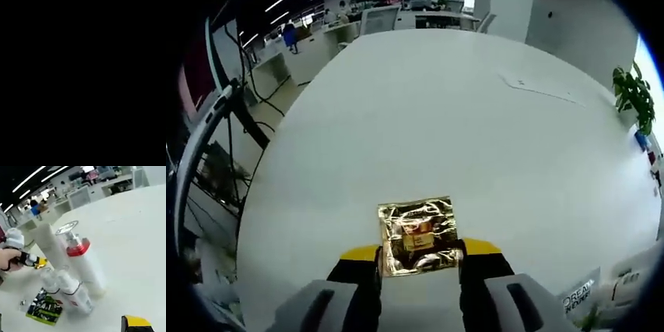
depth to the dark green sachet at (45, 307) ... 10.9 inches
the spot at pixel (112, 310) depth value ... 8.3 inches
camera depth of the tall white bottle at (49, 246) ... 8.5 inches
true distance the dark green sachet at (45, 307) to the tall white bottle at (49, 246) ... 6.7 inches
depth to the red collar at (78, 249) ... 7.8 inches
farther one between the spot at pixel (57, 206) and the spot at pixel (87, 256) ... The spot at pixel (57, 206)
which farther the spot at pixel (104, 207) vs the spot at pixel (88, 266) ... The spot at pixel (104, 207)
